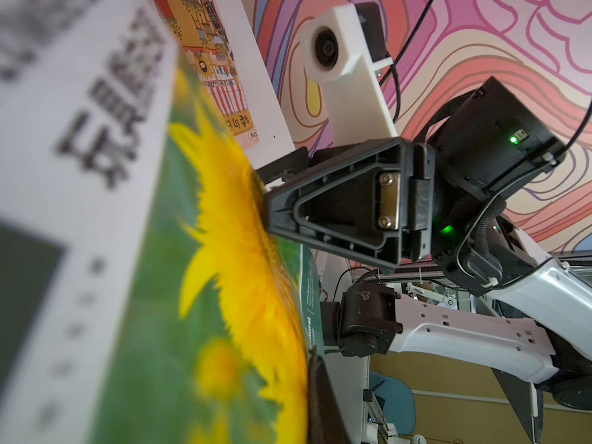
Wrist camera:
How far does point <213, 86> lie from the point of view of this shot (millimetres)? The z-distance from the camera to point <213, 86> is 300 millimetres.
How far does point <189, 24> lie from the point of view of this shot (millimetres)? The z-distance from the camera to point <189, 24> is 277 millimetres.
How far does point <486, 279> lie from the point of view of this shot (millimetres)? The z-distance from the camera to point <486, 279> is 228 millimetres.
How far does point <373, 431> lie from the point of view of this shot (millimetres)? The z-distance from the camera to point <373, 431> is 739 millimetres.
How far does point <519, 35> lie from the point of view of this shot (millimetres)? The z-distance from the camera to point <519, 35> is 382 millimetres.
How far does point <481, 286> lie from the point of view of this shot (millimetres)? The z-distance from the camera to point <481, 286> is 238 millimetres.
